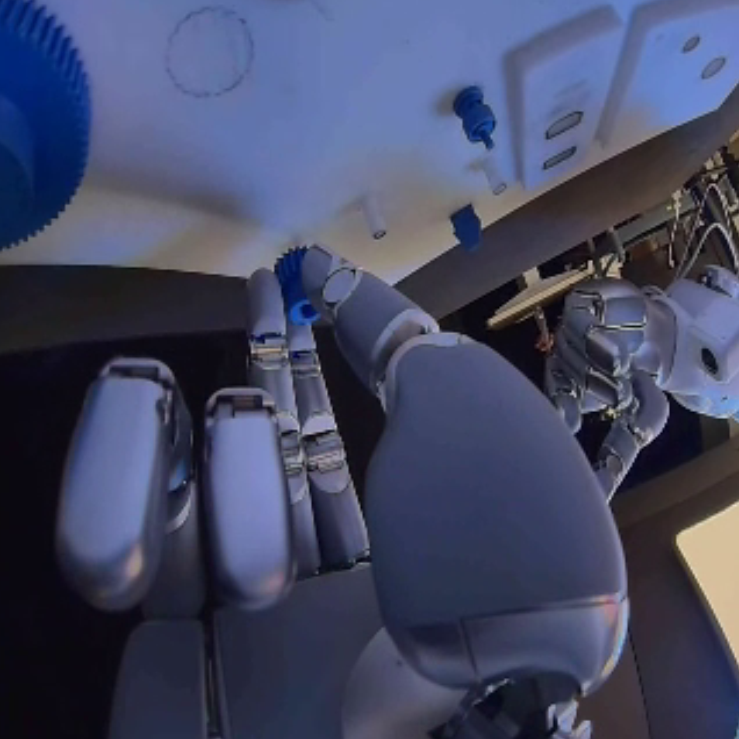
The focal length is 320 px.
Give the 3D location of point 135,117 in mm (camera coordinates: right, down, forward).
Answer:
(-64, -56, 62)

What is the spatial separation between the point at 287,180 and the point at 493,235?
0.244 m

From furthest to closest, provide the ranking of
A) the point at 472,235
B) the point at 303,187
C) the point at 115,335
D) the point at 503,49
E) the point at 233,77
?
the point at 472,235 > the point at 115,335 > the point at 303,187 > the point at 503,49 > the point at 233,77

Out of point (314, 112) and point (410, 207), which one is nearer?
point (314, 112)

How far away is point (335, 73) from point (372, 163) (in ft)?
0.171

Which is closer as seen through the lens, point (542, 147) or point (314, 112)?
point (314, 112)

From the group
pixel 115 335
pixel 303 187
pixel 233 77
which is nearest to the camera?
pixel 233 77

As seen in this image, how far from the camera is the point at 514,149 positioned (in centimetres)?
15.8

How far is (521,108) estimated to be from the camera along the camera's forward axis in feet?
0.377

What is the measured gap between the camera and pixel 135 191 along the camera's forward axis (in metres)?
0.083

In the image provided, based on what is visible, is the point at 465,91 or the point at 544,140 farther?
the point at 544,140

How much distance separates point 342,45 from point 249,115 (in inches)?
1.31

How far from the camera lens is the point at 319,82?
83 millimetres

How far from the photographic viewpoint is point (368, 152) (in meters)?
0.124

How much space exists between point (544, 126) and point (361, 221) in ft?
0.366

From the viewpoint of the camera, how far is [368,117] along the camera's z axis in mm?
105

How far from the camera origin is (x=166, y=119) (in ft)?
0.224

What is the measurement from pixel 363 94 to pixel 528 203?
21.3 centimetres

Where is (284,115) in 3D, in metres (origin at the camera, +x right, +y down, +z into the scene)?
(-0.028, -0.068, 0.089)

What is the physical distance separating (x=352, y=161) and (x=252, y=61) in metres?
0.064

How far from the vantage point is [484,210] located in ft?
0.738

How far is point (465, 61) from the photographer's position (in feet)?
0.301

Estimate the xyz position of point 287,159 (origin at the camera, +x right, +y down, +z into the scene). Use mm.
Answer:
(-32, -65, 108)
